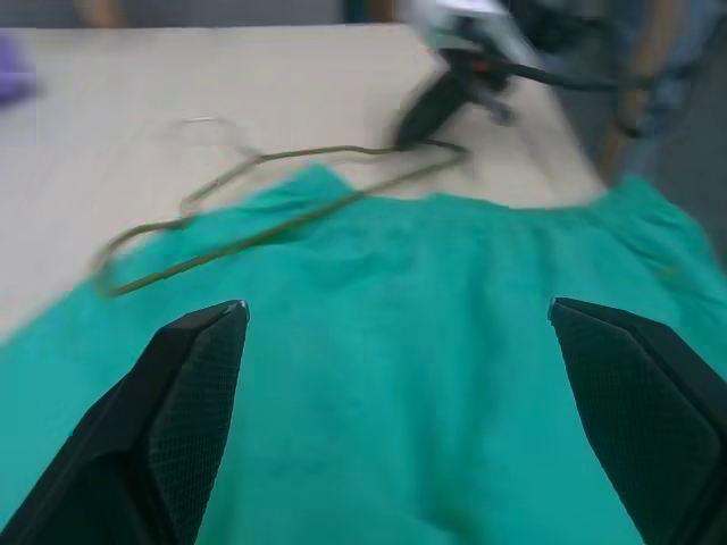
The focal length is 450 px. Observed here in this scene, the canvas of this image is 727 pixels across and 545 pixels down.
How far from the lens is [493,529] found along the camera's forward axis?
0.150 m

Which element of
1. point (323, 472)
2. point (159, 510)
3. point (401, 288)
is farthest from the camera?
point (401, 288)

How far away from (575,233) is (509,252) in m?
0.040

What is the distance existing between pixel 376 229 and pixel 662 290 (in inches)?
6.08

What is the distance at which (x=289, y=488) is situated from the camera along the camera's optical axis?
0.164m

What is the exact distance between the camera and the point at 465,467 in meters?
0.171

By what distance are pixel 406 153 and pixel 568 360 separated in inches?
10.55

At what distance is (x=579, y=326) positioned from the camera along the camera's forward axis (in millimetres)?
93

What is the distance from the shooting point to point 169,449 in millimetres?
64

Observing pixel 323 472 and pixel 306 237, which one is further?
pixel 306 237

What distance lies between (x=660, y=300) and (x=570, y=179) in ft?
0.408

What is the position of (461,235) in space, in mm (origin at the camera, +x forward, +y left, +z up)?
(260, -56, 24)

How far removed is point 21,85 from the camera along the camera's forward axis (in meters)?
0.434

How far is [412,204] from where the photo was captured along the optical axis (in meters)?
0.275

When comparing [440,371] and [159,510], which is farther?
[440,371]

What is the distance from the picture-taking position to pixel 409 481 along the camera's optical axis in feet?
0.558

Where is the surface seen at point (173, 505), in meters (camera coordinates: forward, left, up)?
(0.064, 0.028, -0.033)
